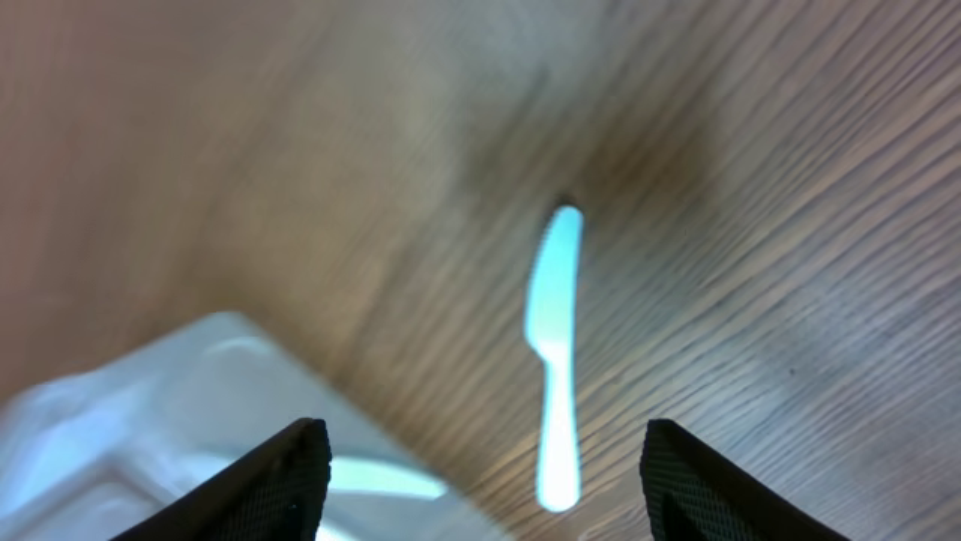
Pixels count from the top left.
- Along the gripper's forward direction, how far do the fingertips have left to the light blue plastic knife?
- About 140 mm
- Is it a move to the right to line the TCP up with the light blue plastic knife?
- Yep
